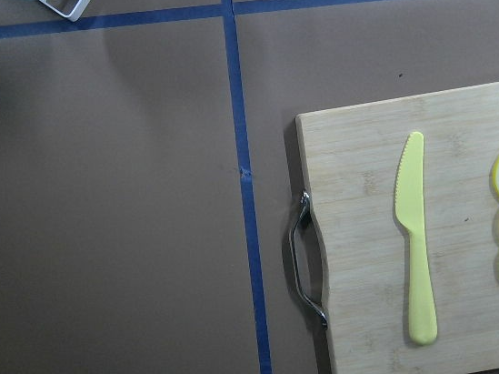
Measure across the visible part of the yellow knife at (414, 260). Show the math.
Physical span: about 17.1 cm
Edge pixels: (406, 140), (421, 345)
Apparent span = sqrt((421 - 406)^2 + (345 - 140)^2) = 206 px
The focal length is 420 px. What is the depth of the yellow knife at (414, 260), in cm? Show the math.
Distance from the camera = focal length * physical span / apparent span = 420 * 17.1 / 206 = 34.9 cm
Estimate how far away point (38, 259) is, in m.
0.35
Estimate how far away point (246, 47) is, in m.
0.34
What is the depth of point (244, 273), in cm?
35.6
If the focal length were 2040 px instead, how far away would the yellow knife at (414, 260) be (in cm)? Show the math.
Distance from the camera = focal length * physical span / apparent span = 2040 * 17.1 / 206 = 169.3 cm
